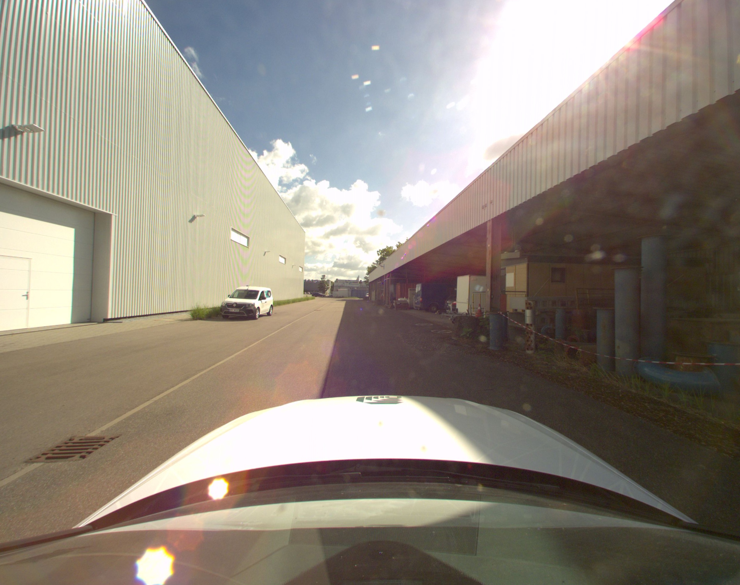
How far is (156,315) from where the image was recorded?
14.3m

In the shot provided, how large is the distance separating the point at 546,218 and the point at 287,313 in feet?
56.6

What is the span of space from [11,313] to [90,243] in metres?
3.63

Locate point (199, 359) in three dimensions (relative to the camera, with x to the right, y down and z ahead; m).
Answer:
(-4.16, 1.60, 6.56)

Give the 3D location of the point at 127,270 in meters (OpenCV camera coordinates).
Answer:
(-10.97, -0.90, 12.28)

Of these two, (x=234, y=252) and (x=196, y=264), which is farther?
(x=234, y=252)

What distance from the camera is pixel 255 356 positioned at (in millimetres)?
6921

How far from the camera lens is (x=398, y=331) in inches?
436

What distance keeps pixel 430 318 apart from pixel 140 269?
590 inches

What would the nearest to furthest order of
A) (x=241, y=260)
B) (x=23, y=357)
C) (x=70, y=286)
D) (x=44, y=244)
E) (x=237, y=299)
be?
1. (x=23, y=357)
2. (x=44, y=244)
3. (x=70, y=286)
4. (x=237, y=299)
5. (x=241, y=260)

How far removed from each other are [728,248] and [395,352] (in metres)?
18.8

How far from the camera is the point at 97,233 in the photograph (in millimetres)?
11303

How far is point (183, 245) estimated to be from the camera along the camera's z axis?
16218 mm

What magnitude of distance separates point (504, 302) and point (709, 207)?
7978mm

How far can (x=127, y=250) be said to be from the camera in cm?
1220

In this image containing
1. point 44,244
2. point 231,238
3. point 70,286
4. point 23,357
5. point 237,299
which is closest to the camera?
point 23,357

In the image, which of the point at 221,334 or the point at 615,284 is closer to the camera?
the point at 615,284

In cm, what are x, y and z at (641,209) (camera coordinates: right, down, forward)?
(1078, -324, 1123)

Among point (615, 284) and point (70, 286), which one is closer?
point (615, 284)

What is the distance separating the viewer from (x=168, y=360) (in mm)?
6355

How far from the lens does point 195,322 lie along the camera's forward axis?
13033mm

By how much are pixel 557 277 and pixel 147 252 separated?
725 inches

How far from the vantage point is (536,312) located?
25.0ft
